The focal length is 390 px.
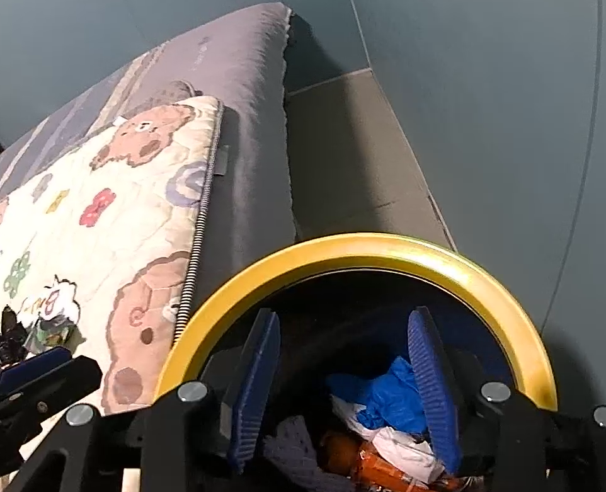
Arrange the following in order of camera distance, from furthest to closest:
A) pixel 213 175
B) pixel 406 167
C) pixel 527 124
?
pixel 406 167
pixel 213 175
pixel 527 124

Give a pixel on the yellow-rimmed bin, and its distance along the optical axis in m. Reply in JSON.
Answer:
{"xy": [491, 286], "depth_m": 0.230}

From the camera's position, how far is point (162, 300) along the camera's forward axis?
15.01 inches

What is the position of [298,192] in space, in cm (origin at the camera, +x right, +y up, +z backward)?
(-1.4, 17.3, -124.7)

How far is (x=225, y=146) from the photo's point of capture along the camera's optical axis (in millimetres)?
608

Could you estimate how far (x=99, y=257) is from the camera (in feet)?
1.545

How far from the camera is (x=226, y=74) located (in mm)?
843

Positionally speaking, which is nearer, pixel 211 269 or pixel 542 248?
pixel 542 248

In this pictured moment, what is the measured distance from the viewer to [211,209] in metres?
0.496

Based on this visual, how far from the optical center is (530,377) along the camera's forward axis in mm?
187

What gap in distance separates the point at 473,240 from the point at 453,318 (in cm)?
46.3

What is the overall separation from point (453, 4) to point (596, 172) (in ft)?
0.916

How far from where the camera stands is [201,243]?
1.468ft

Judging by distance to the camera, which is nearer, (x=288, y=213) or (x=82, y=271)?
(x=82, y=271)

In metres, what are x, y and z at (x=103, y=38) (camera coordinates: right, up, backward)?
(-0.948, 0.918, -1.420)

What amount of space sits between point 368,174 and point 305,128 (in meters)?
0.433

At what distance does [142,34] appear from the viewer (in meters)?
1.437

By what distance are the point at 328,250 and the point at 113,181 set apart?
1.491 ft
